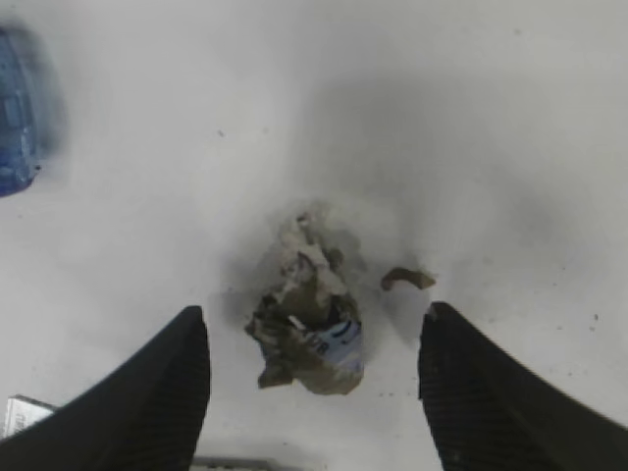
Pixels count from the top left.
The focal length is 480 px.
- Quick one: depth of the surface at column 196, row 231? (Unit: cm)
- 12.1 centimetres
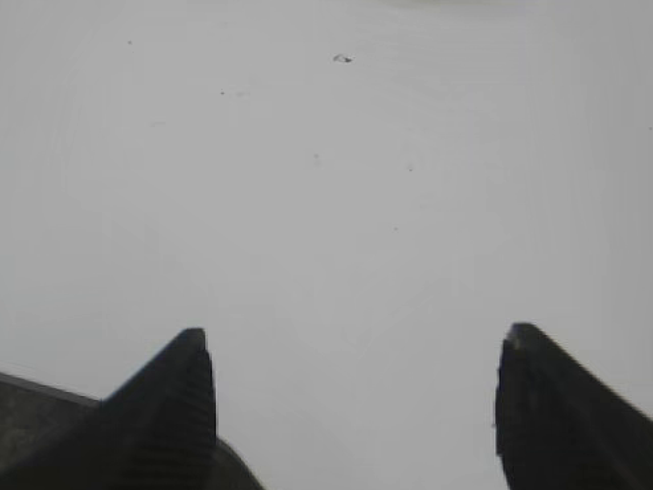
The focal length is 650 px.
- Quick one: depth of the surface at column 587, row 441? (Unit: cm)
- 8.1 centimetres
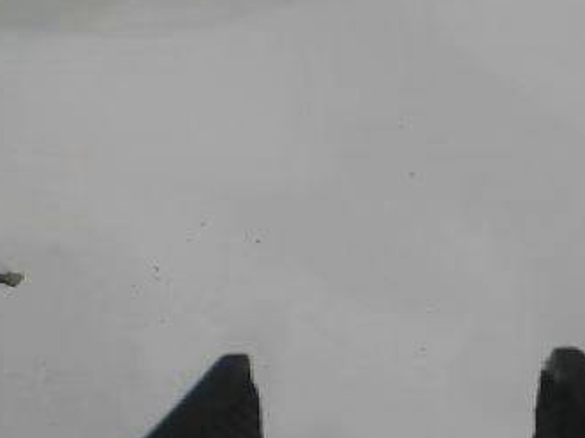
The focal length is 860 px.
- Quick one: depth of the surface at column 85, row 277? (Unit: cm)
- 29.9 centimetres
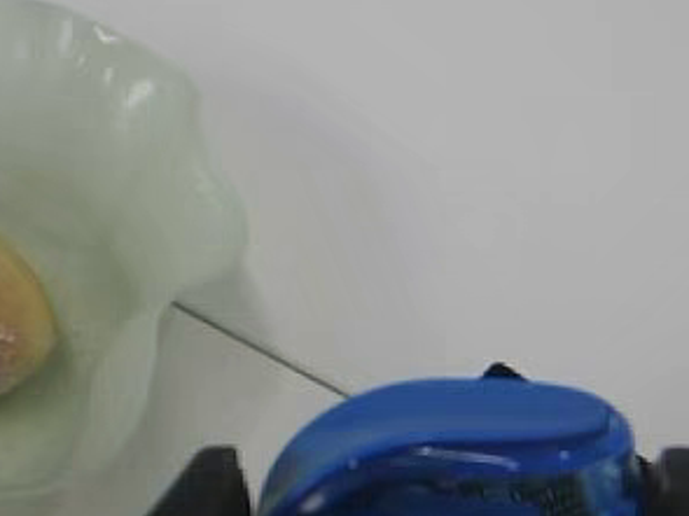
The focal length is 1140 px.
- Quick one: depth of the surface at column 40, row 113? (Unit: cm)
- 38.6 centimetres
